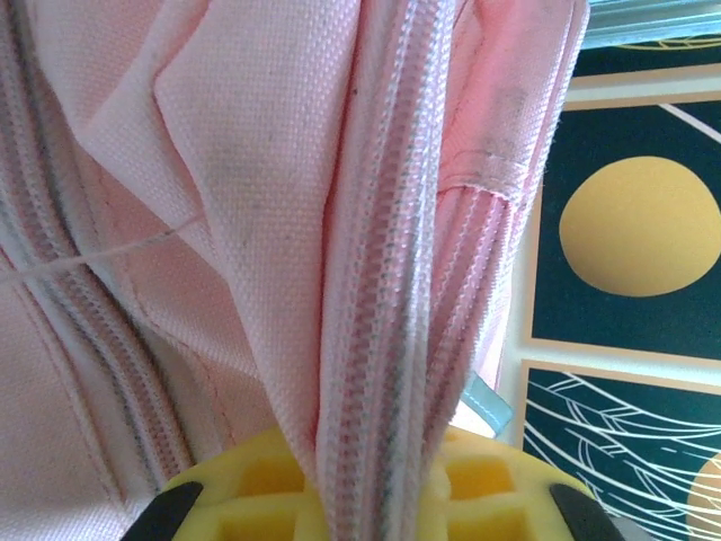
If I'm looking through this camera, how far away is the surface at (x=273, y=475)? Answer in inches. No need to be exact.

3 in

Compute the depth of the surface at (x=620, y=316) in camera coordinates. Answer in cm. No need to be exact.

57 cm

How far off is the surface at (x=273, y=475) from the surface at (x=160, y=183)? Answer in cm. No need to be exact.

5 cm

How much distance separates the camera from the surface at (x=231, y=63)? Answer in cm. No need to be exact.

7 cm

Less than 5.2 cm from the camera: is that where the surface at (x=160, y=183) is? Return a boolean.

false

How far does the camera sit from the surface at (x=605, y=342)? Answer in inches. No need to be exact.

23 in

